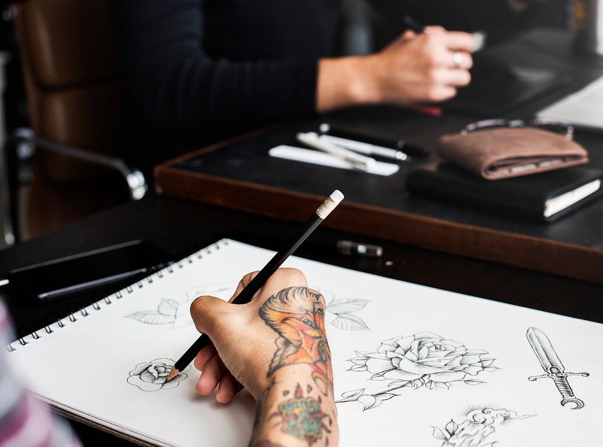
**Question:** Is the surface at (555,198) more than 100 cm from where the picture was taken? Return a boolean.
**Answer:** False

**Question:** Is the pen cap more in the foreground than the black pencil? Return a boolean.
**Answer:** False

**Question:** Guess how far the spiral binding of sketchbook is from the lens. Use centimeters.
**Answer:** 77.6 cm.

